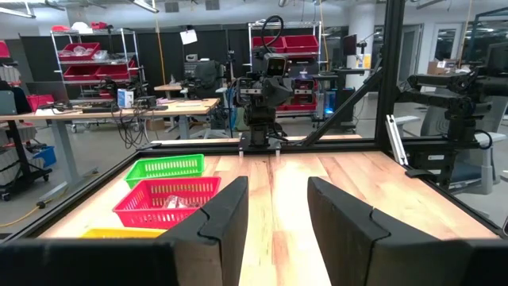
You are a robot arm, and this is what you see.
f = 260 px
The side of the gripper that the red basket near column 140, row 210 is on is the left.
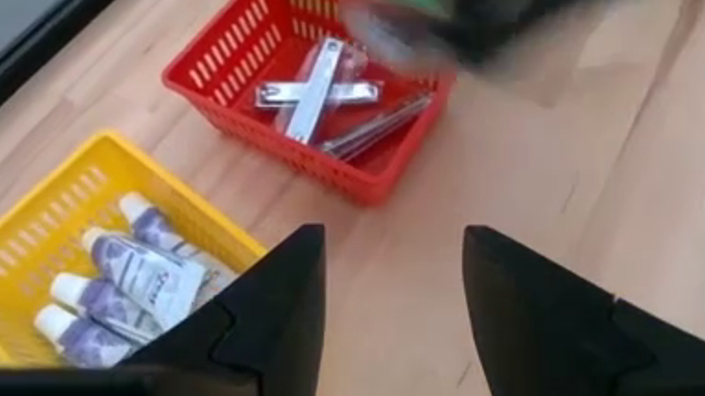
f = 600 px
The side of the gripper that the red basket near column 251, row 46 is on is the left.
